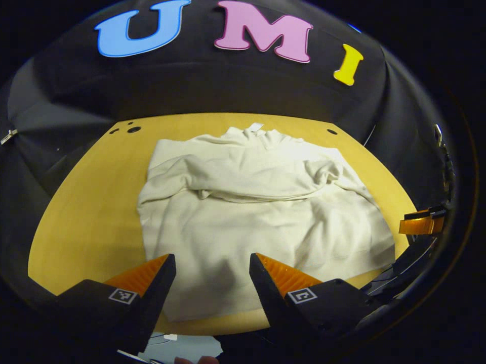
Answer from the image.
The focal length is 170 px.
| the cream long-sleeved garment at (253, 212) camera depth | 25.0 centimeters. |
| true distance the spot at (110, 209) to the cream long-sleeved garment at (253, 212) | 25.5 centimeters. |
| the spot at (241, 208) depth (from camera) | 25.4 centimeters. |
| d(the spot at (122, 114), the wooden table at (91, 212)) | 50.7 centimeters. |
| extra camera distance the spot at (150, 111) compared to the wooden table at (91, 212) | 31.4 centimeters. |
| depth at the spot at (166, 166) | 28.1 centimeters. |
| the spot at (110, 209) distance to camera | 21.6 centimeters. |
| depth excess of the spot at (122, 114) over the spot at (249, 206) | 20.6 centimeters. |
